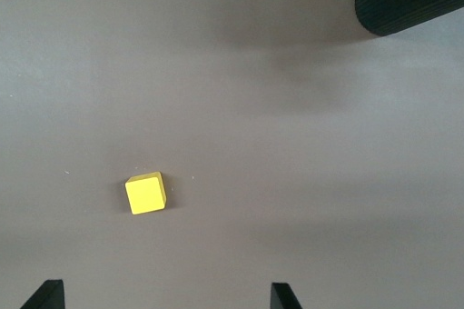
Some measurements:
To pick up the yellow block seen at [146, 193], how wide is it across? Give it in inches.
Close to 2.1 inches.
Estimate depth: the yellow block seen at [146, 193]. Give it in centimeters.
51.5 centimeters.
